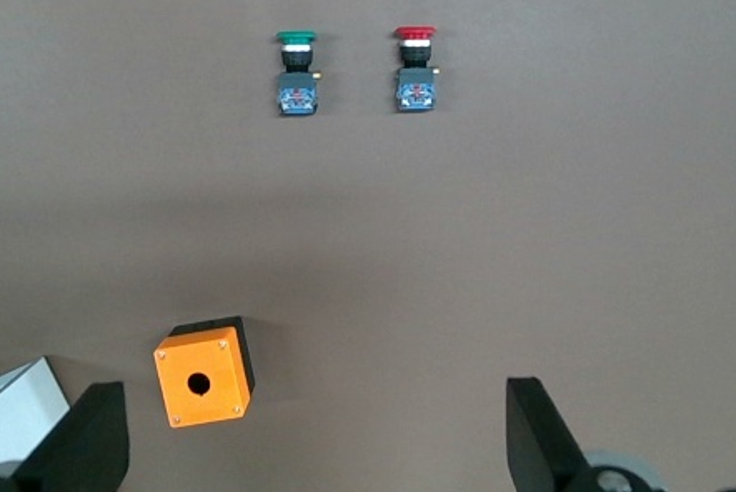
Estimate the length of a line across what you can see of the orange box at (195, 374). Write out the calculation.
Actual size ≈ 8.5 cm
Endpoints: (161, 381), (251, 363)
Apparent size = √((251 - 161)² + (381 - 363)²) = 92 px
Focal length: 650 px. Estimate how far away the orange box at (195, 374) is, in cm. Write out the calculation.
Depth = focal length · actual size / apparent size = 650 · 8.5 / 92 = 60.1 cm
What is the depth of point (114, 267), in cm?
65.4
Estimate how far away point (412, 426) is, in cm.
66.7
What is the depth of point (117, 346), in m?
0.663
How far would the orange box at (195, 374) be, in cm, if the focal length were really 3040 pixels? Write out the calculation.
Depth = focal length · actual size / apparent size = 3040 · 8.5 / 92 = 280.9 cm
